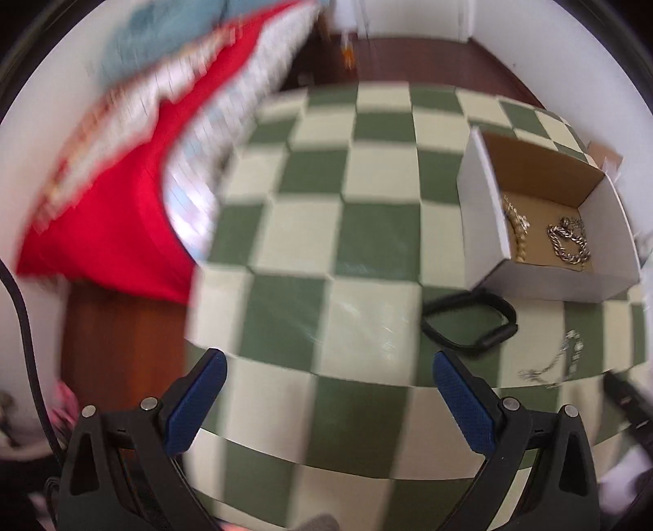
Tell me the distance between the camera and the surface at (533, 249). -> 6.9 inches
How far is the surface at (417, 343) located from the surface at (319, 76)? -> 59.6 inches
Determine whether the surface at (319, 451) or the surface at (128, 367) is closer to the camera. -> The surface at (319, 451)
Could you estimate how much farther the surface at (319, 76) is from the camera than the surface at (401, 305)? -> 35.6 inches
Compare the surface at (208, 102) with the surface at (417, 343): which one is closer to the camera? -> The surface at (417, 343)
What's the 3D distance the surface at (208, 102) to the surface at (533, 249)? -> 20.2 inches
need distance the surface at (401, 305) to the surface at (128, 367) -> 41.4 inches
